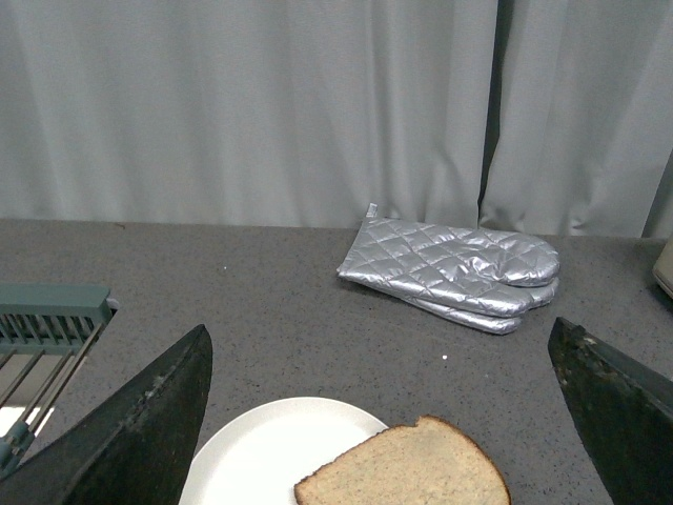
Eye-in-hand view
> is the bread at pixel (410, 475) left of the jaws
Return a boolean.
False
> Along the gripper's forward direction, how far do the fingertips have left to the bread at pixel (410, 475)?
Around 0.108 metres.
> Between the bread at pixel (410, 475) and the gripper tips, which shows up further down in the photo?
The bread at pixel (410, 475).
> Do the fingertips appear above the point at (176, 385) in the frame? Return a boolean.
True.
